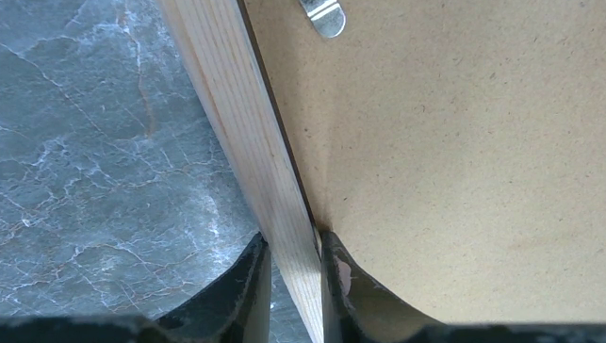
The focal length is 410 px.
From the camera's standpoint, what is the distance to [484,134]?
13.7 cm

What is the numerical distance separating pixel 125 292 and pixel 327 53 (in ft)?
0.432

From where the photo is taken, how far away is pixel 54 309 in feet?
0.568

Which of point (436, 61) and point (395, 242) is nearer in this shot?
point (436, 61)

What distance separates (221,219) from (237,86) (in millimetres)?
57

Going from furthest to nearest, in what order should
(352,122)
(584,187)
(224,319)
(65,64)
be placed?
(584,187) → (352,122) → (65,64) → (224,319)

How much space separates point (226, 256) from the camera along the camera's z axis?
165 millimetres

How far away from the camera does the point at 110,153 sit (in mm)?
127

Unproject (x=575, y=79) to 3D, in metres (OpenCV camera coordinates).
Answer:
(0.084, -0.028, 0.126)

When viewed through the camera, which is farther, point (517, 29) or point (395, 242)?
point (395, 242)

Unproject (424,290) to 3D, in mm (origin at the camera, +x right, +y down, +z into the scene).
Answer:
(57, 56, 188)

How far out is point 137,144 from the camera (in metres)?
0.127

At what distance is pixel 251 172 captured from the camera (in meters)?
0.133

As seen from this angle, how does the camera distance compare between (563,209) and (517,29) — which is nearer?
(517,29)

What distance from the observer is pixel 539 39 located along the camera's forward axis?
0.382 ft

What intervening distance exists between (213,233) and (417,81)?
9.1 cm

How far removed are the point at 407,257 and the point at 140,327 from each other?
153 mm

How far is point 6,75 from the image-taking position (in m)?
0.108

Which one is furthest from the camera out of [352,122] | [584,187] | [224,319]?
[584,187]

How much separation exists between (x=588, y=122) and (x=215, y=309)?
0.442ft

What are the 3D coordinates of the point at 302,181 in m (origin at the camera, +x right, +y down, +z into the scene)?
(0.000, 0.004, 0.144)

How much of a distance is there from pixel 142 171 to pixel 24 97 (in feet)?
0.125

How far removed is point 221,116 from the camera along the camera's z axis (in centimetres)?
12.0
